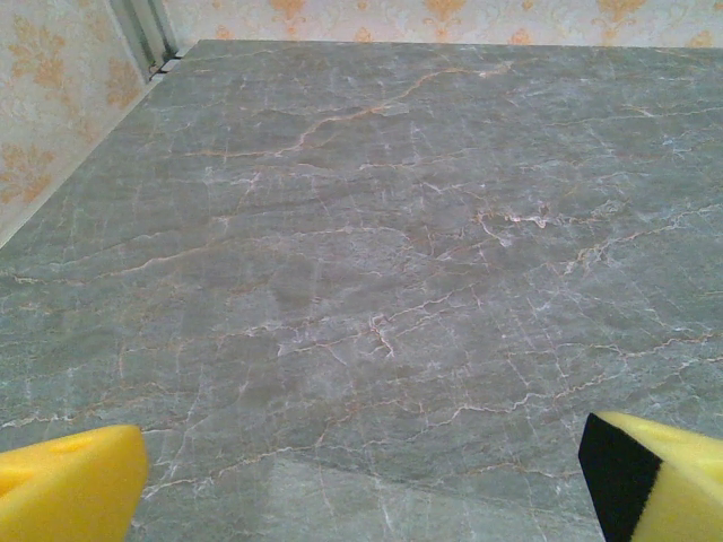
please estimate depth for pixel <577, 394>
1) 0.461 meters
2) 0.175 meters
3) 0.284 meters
2
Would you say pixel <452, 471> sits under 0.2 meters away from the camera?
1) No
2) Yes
2
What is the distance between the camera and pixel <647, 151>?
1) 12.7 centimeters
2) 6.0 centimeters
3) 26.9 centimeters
3
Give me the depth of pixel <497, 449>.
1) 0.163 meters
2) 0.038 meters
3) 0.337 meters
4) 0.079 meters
1
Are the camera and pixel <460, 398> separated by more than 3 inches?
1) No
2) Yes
2
